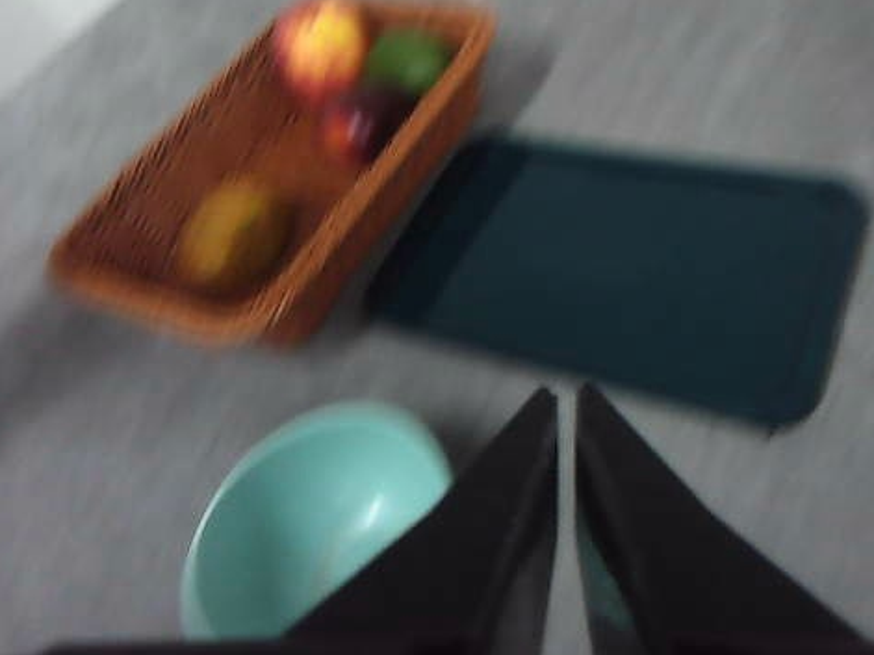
the bowl seen at (321, 494) left-right offset (inches):
left 5
Tool tip up/down in camera frame to the bowl seen at (321, 494):
down
depth to the bowl seen at (321, 494) (inches):
16
